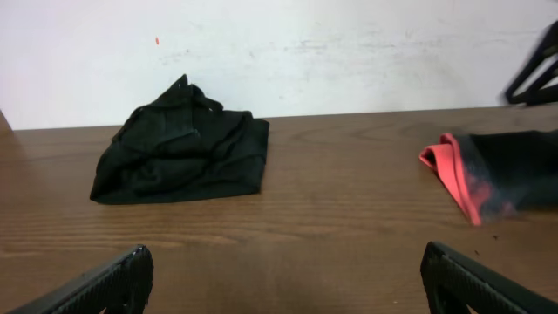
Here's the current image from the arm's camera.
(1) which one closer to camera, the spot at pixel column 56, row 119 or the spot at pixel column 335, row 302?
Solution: The spot at pixel column 335, row 302.
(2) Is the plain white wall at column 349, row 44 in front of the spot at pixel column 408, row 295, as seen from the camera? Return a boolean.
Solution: False
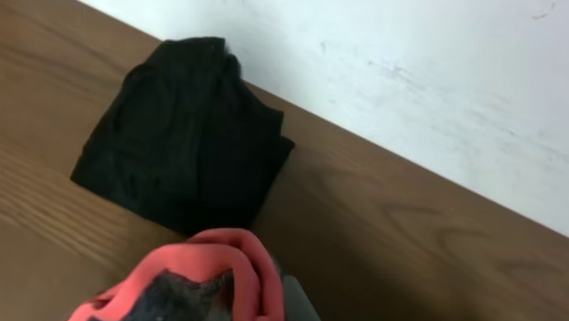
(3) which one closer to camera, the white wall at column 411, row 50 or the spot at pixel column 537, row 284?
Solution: The white wall at column 411, row 50.
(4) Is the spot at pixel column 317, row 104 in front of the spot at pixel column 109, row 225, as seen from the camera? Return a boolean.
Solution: False
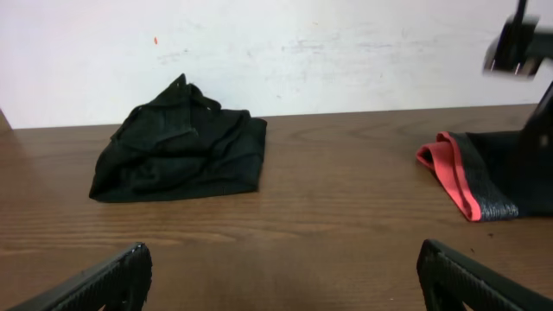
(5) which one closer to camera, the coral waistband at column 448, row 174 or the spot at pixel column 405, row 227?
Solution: The spot at pixel column 405, row 227.
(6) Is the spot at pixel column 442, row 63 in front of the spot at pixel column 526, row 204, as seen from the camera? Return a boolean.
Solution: False
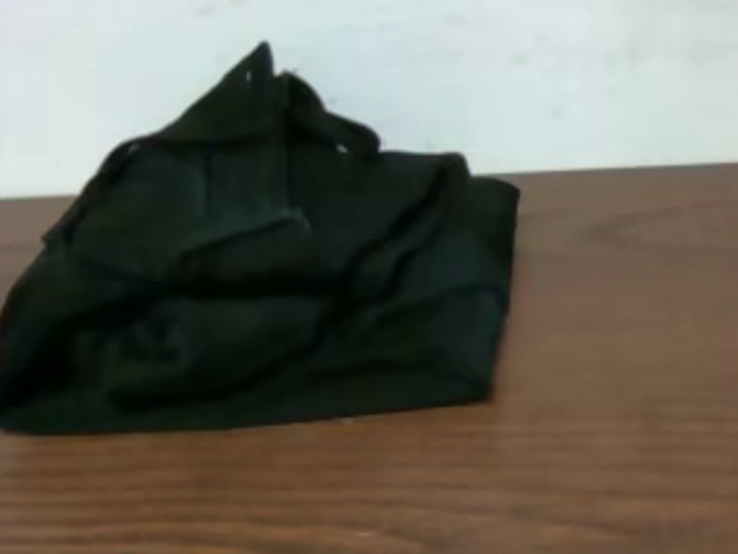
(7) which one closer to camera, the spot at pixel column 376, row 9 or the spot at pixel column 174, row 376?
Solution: The spot at pixel column 174, row 376.
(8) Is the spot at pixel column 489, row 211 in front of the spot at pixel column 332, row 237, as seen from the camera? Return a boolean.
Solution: False
